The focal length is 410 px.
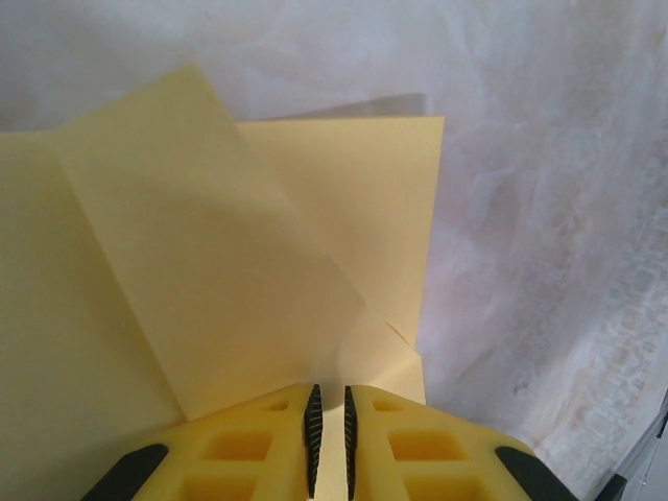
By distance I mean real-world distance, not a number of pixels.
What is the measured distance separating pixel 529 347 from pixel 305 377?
0.120 m

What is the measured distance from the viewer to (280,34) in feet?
0.213

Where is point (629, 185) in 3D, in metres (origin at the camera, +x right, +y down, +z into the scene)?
(0.144, -0.033, 0.193)

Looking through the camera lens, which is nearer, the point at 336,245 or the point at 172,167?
the point at 172,167

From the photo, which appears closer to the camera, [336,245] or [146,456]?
[146,456]

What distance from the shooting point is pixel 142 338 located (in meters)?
0.065

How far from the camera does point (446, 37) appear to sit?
0.088 metres

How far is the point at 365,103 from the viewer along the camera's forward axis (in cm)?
8.0

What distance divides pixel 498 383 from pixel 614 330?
0.144 meters

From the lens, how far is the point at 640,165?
194 millimetres

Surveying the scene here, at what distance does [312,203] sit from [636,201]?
20.7 cm

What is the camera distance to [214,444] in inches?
2.71

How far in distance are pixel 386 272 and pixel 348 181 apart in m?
0.026

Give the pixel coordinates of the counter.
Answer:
[532,210]

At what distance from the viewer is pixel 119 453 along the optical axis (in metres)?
0.068

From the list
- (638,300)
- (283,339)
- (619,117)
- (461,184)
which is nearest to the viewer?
(283,339)

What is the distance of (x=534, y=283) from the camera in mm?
154

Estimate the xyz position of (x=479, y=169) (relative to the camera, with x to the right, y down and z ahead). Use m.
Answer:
(0.041, -0.023, 0.110)
